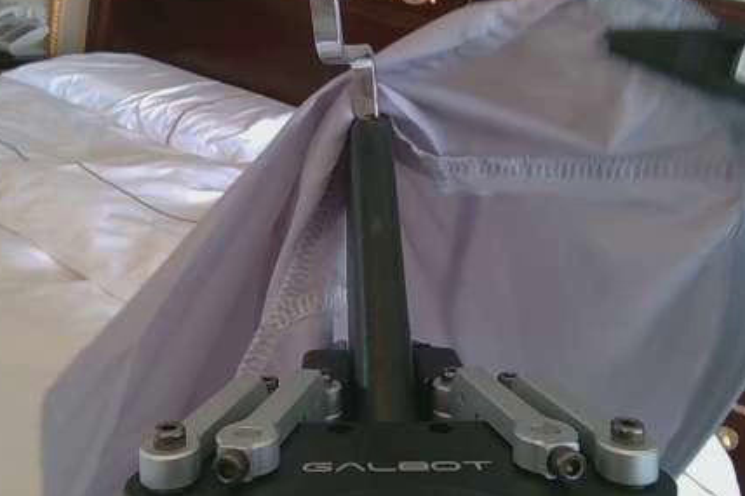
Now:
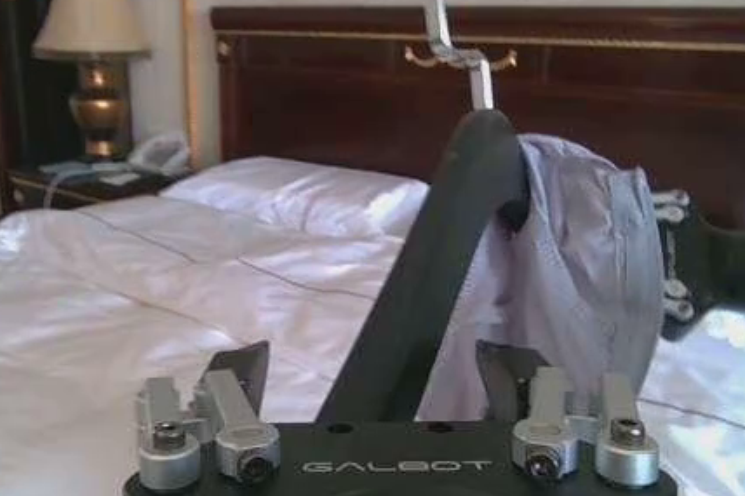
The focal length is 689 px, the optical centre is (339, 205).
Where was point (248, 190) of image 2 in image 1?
[109, 88]
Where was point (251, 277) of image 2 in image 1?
[93, 189]
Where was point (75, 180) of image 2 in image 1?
out of view
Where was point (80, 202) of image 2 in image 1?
out of view
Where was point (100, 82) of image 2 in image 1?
out of view
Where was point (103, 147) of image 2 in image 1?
out of view
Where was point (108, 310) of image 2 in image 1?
out of view
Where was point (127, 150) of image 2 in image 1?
out of view
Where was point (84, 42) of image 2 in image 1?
out of view
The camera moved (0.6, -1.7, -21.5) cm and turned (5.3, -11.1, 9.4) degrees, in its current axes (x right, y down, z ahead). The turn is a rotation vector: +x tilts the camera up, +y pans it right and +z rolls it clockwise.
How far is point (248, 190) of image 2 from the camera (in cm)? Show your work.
Same point in image 1: (109, 88)
Lens distortion: small
Without the rotation = (109, 88) rotated by (-5.3, 11.1, -9.4) degrees = (241, 183)
Parallax in x = 241 − 248 = -7 px, too small to triangulate
Depth ≈ 208.8 cm
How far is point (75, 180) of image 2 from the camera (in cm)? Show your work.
Same point in image 1: out of view, so can't triangulate
Depth ≈ 246.0 cm
